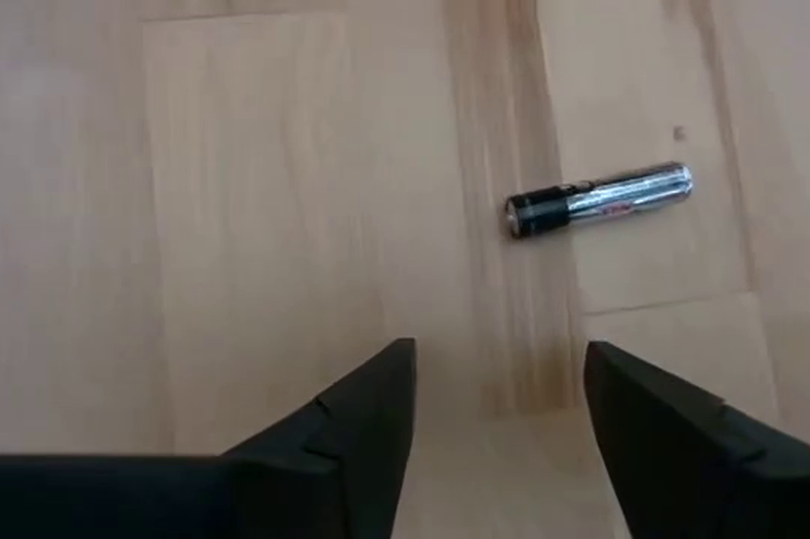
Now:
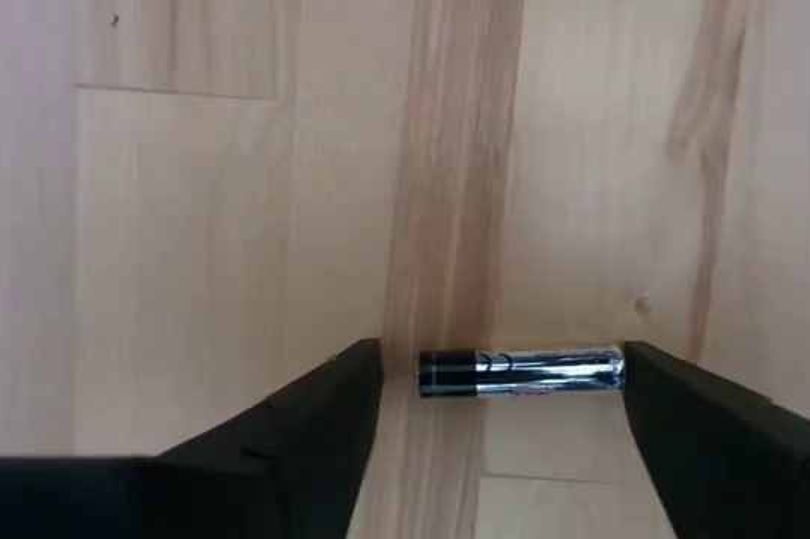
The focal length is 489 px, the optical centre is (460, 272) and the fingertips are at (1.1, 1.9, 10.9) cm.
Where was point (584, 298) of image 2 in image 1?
[633, 133]
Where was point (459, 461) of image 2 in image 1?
[560, 302]
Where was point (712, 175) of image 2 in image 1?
[702, 23]
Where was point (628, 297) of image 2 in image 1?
[667, 129]
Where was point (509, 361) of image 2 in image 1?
[591, 185]
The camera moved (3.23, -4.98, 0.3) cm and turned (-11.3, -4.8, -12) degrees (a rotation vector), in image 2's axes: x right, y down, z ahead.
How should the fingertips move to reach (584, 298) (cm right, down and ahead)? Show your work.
Match in image 1: (633, 133)
Lens distortion: small
With the camera's turn undone = (633, 133) rotated by (11.3, 4.8, 12) degrees = (735, 64)
Shift in y = 64 - 298 = -234 px
Pixels from centre = 64 - 272 = -208 px
Depth = (focal length · move down - pixels from centre · move ahead) / shift = (489 · (-4.98) - (-208) · 0.3) / (-234) = (-2435.22 - (-62.4)) / (-234) = -2372.82 / (-234) = 10.1 cm
Right of the camera = (x - centre x) · depth / focal length = (584 - 460) · 10.1 / 489 = 2.6 cm
Down from the camera = (y - centre y) · depth / focal length = (298 - 272) · 10.1 / 489 = 0.5 cm
Offset = (right, down, depth) - fingertips = (2.6, 0.5, 10.1) - (1.1, 1.9, 10.9) = (1.5, -1.4, -0.8) cm
Between the fingers? maybe
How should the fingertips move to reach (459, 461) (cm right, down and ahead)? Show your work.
Match in image 1: (560, 302)
Lens distortion: small
With the camera's turn undone = (560, 302) rotated by (11.3, 4.8, 12) degrees = (605, 231)
Shift in y = 231 - 461 = -230 px
Pixels from centre = 231 - 272 = -41 px
Depth = (focal length · move down - pixels from centre · move ahead) / shift = (489 · (-4.98) - (-41) · 0.3) / (-230) = (-2435.22 - (-12.3)) / (-230) = -2422.92 / (-230) = 10.5 cm
Right of the camera = (x - centre x) · depth / focal length = (459 - 460) · 10.5 / 489 = 0.0 cm
Down from the camera = (y - centre y) · depth / focal length = (461 - 272) · 10.5 / 489 = 4.1 cm
Offset = (right, down, depth) - fingertips = (0.0, 4.1, 10.5) - (1.1, 1.9, 10.9) = (-1.1, 2.2, -0.4) cm
Between the fingers? no
